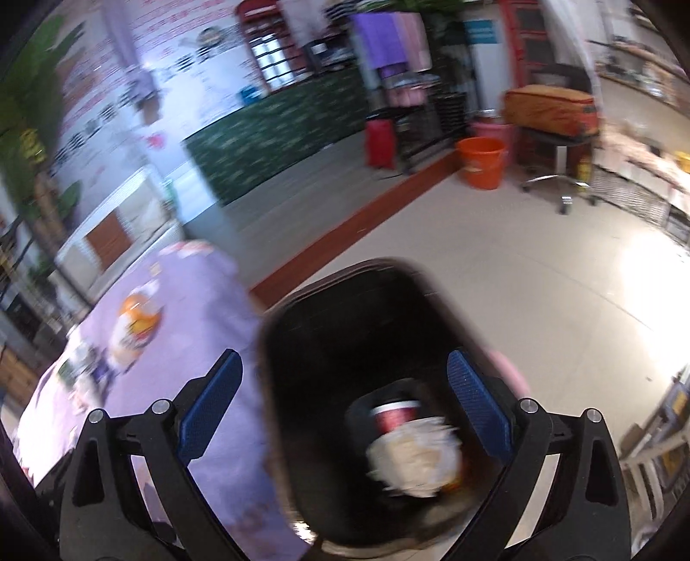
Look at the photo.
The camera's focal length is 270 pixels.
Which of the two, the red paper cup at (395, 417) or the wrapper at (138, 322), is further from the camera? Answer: The red paper cup.
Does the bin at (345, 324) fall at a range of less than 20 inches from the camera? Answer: Yes.
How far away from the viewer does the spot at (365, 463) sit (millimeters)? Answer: 363 millimeters.
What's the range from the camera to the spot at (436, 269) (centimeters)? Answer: 107.9 centimeters.
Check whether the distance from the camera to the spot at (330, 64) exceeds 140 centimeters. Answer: Yes.
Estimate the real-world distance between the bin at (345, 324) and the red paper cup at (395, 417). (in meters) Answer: 0.179 meters.
